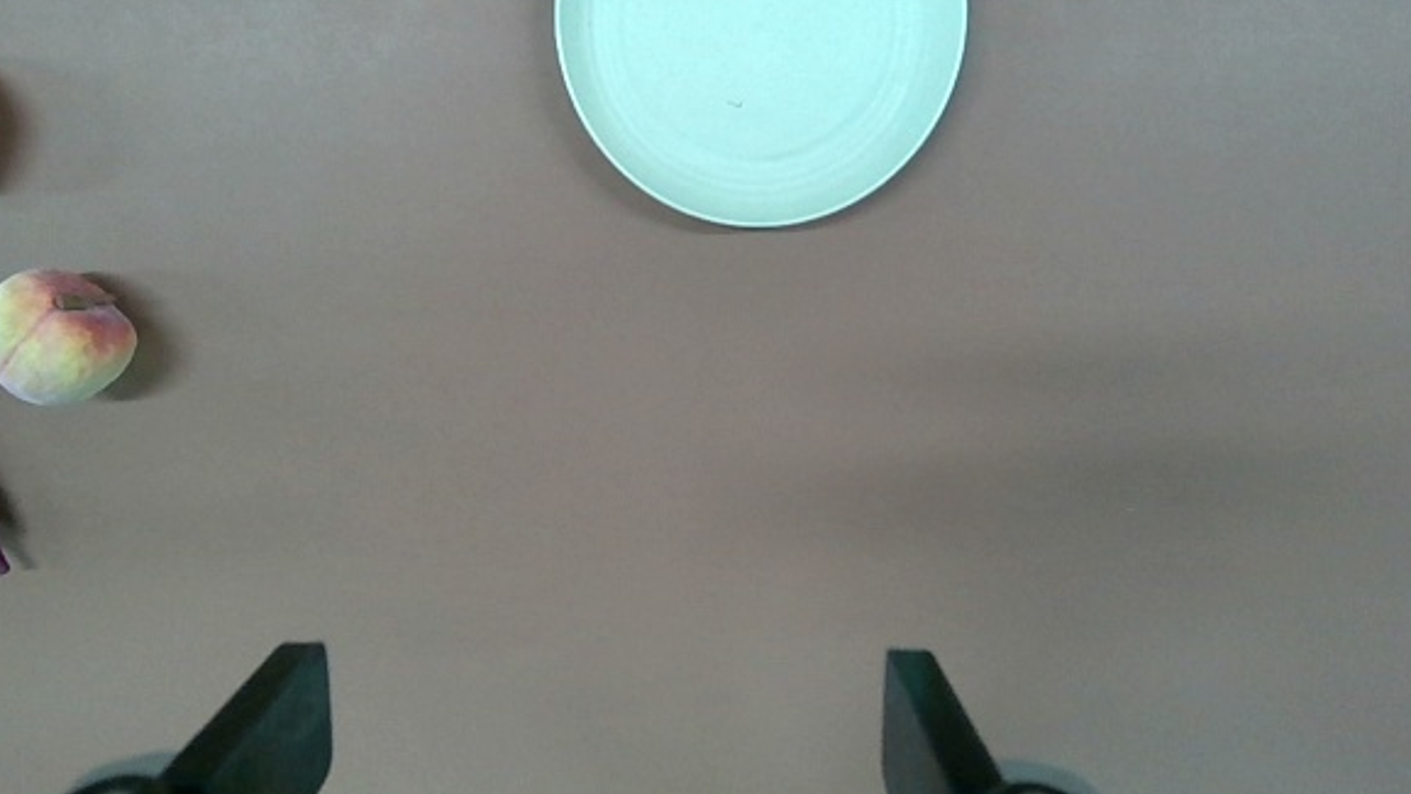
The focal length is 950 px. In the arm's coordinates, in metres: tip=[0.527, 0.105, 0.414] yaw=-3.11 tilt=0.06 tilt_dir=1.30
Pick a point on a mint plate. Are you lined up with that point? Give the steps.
Mint plate: at (762, 10)
Spot straight below the gripper: (664, 308)
Error right in the picture ~ 0.059 m
Error up in the picture ~ 0.170 m
Picture right, in the arm's axes = (cos(yaw), sin(yaw)) = (cos(-3.11), sin(-3.11)) = (-1.000, -0.032)
Picture up, in the arm's axes = (-sin(yaw), cos(yaw)) = (0.032, -1.000)
Move = error right * picture right + error up * picture up = 0.059 * (-1.000, -0.032) + 0.170 * (0.032, -1.000) = (-0.054, -0.172) m
Goal = tip + move = (0.527, 0.105) + (-0.054, -0.172) = (0.473, -0.067) m
Distance to move = sqrt((-0.054)**2 + (-0.172)**2) = 0.180 m
Lined up (within 0.02 m)? 0.180 >= 0.02, so no
